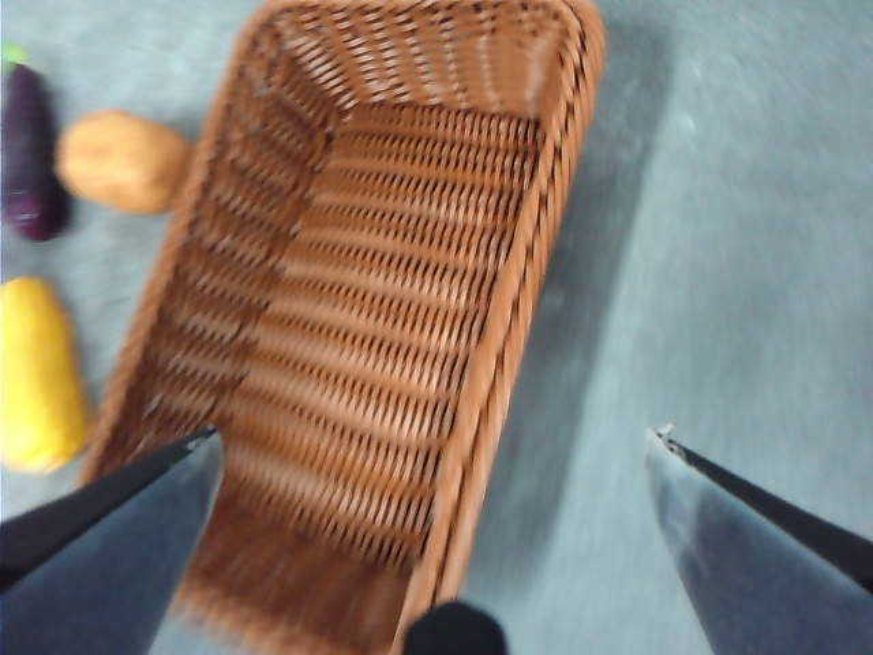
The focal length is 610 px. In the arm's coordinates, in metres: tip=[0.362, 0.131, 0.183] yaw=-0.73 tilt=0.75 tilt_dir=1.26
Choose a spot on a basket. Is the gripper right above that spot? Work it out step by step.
Basket: at (383, 314)
Going straight down, the gripper lands at: (575, 498)
Error right in the picture ≈ -0.090 m
Error up in the picture ≈ 0.089 m
Picture right, in the arm's axes = (cos(yaw), sin(yaw)) = (cos(-0.73), sin(-0.73)) = (0.745, -0.667)
Picture up, in the arm's axes = (-sin(yaw), cos(yaw)) = (0.667, 0.745)
Move = error right * picture right + error up * picture up = -0.090 * (0.745, -0.667) + 0.089 * (0.667, 0.745) = (-0.008, 0.126) m
Target = tip + move = (0.362, 0.131) + (-0.008, 0.126) = (0.354, 0.257) m
Distance to move = sqrt((-0.008)^2 + 0.126^2) = 0.126 m
Lined up (within 0.02 m)? 0.126 >= 0.02, so no
